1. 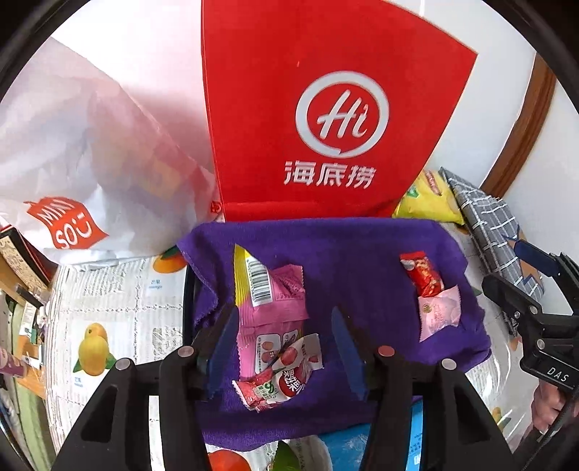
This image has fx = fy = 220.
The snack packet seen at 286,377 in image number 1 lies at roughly 142 millimetres from the camera.
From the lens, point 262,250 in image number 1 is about 247 millimetres away.
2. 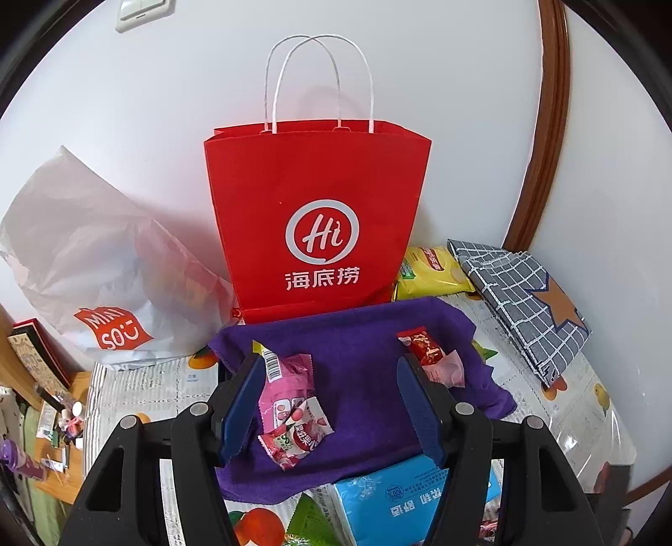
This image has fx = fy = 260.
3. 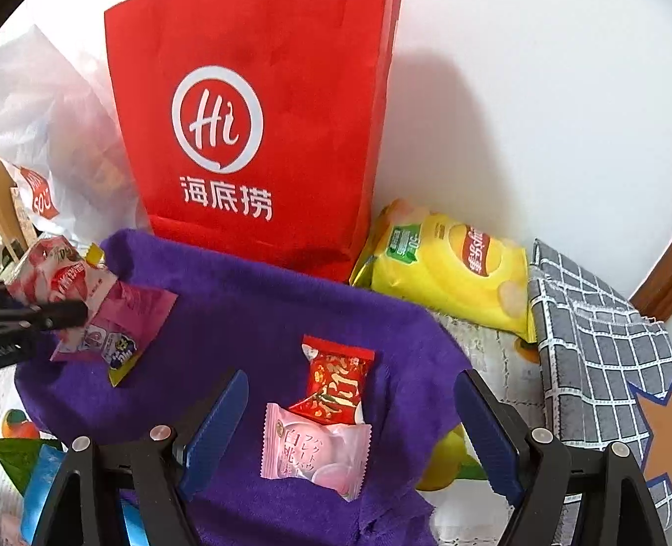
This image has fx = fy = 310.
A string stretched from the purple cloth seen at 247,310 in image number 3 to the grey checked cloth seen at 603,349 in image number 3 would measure 369 millimetres.
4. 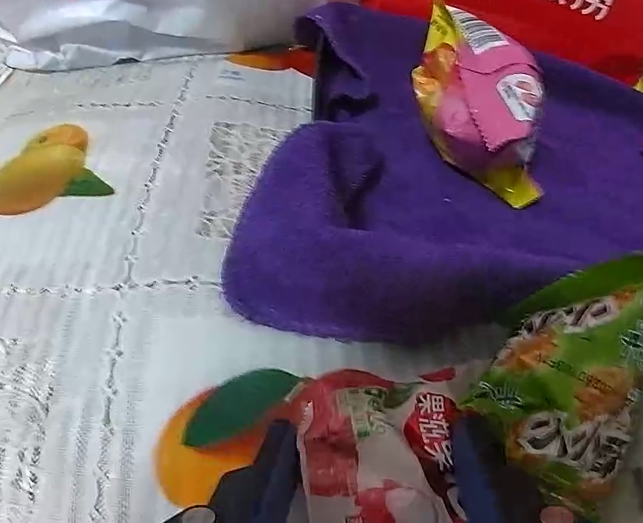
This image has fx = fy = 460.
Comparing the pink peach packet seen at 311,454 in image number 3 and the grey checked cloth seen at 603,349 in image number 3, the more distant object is the grey checked cloth.
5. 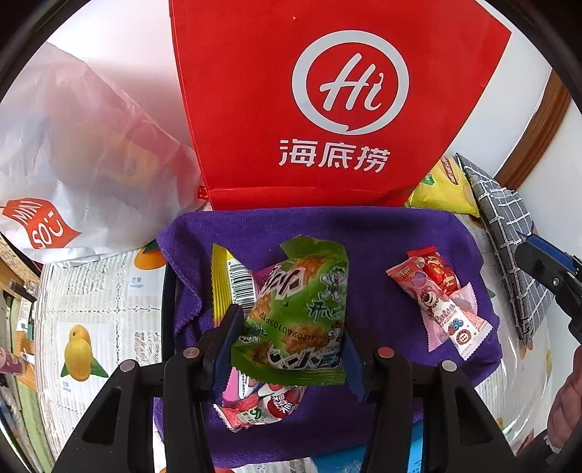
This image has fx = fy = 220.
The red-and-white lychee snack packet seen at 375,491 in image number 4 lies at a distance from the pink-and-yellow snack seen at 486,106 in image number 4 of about 141 millimetres.
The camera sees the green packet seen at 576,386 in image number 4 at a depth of 95 millimetres.
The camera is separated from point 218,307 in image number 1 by 205 millimetres.
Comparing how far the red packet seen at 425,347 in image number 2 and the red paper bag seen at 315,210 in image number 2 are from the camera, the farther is the red packet.
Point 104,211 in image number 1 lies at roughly 140 millimetres from the camera.
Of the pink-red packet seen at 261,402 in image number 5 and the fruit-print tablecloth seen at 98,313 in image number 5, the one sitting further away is the fruit-print tablecloth.
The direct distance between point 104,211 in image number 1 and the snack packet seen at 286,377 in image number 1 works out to 198 millimetres.
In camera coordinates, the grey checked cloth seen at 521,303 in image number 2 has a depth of 411 millimetres.
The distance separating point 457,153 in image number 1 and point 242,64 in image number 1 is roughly 477 millimetres.
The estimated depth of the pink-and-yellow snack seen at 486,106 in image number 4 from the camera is 160 millimetres.
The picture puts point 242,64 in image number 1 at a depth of 111 millimetres.
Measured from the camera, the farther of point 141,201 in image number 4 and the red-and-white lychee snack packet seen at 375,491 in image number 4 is point 141,201 in image number 4.
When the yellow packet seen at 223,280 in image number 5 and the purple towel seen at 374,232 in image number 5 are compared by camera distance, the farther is the purple towel.
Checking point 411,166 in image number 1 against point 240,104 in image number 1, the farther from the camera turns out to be point 411,166 in image number 1.
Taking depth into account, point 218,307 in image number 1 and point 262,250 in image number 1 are 81 millimetres apart.
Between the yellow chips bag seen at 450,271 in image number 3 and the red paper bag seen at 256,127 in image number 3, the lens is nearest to the red paper bag.
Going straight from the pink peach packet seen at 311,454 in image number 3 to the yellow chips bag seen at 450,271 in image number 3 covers 187 millimetres.
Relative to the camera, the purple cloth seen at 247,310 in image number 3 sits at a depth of 254 millimetres.
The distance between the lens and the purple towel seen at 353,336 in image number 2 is 362 millimetres.
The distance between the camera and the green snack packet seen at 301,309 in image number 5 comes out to 92 millimetres.
